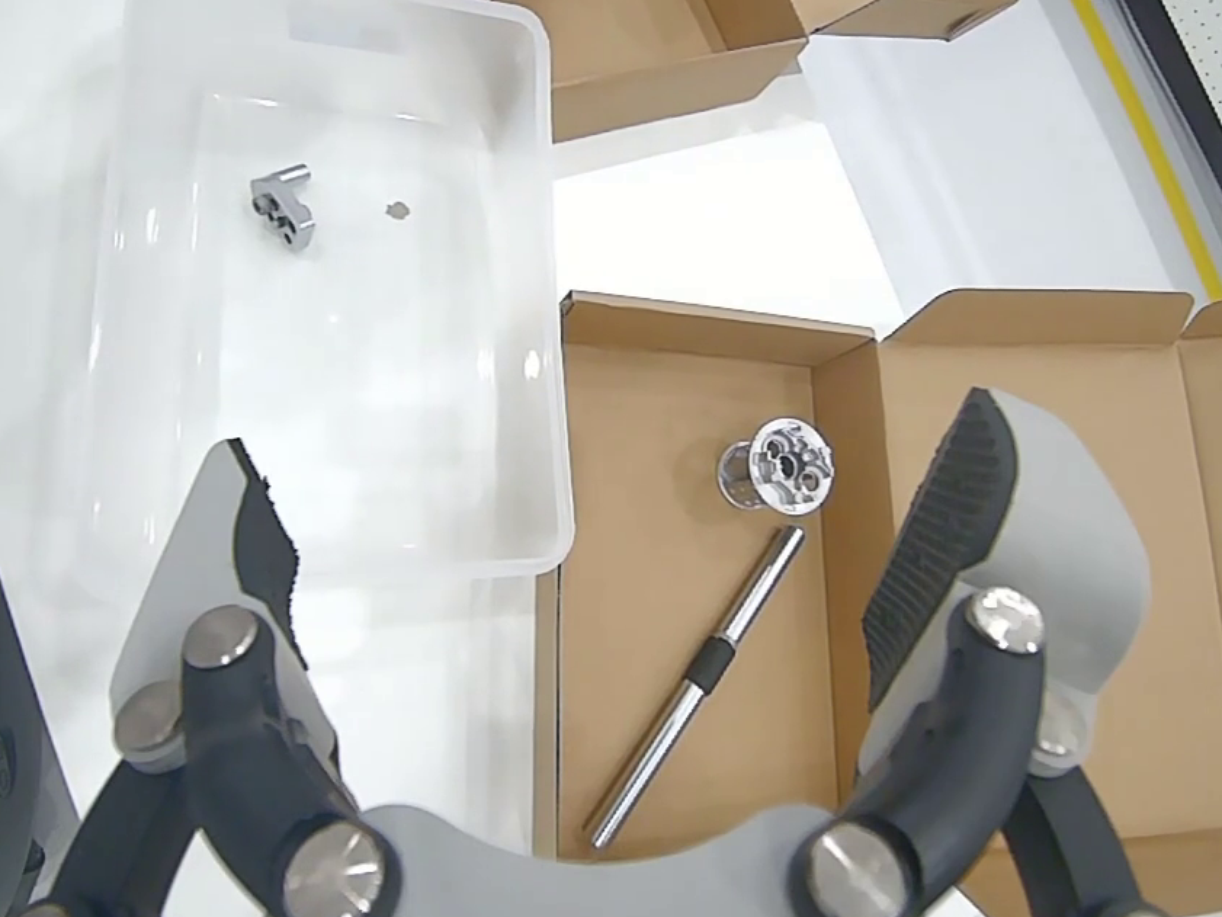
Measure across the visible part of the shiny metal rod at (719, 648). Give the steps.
Actual size ≈ 21.4 cm
Endpoints: (591, 842), (799, 528)
Size in the image = √((799 − 591)² + (842 − 528)²) = 377 px
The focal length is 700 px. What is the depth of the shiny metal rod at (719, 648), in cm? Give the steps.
Distance from the camera = focal length × actual size / size in the image = 700 × 21.4 / 377 = 39.7 cm
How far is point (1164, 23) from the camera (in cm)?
171.3
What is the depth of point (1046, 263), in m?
1.495
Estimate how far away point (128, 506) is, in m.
0.340
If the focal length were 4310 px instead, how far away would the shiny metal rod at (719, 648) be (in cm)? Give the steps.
Distance from the camera = focal length × actual size / size in the image = 4310 × 21.4 / 377 = 244.7 cm
